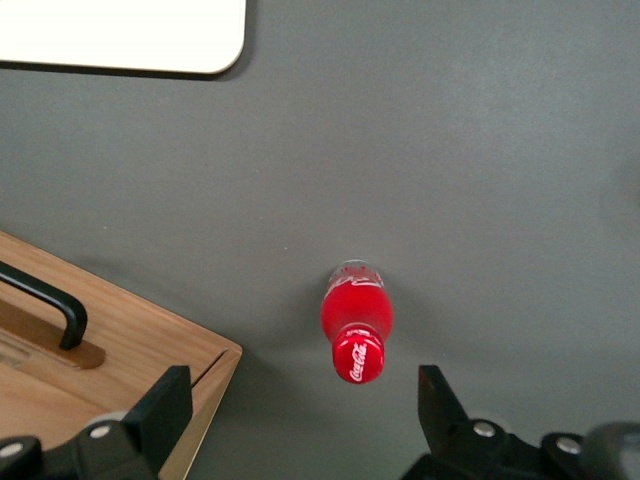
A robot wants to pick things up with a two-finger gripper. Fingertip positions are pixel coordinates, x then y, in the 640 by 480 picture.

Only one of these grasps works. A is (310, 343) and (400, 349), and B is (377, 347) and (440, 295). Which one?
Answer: A

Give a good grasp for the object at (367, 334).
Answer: [[314, 342], [397, 334]]

